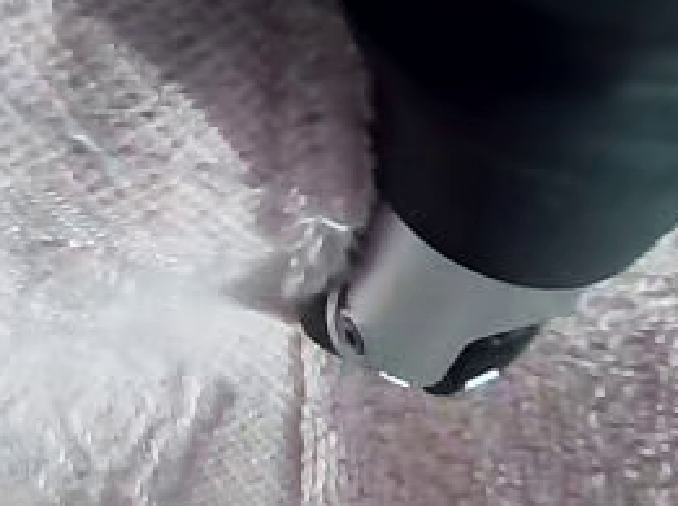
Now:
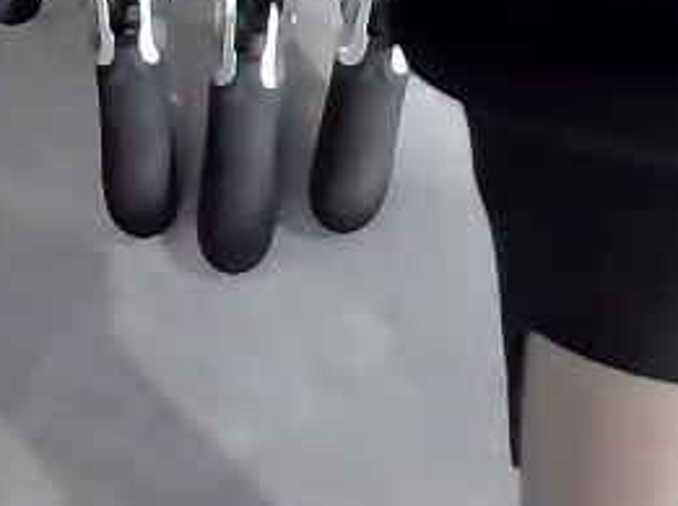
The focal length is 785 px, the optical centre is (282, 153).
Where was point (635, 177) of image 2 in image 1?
on the gripper
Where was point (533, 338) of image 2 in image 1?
on the gripper
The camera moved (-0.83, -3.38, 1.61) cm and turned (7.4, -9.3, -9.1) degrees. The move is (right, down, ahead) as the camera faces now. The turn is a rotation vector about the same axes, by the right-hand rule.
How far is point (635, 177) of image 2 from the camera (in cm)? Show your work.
Match in image 1: it moves with the camera, so can't triangulate
Estimated depth ~ 6.5 cm
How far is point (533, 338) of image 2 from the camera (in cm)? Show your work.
Match in image 1: it moves with the camera, so can't triangulate
Estimated depth ~ 8.2 cm
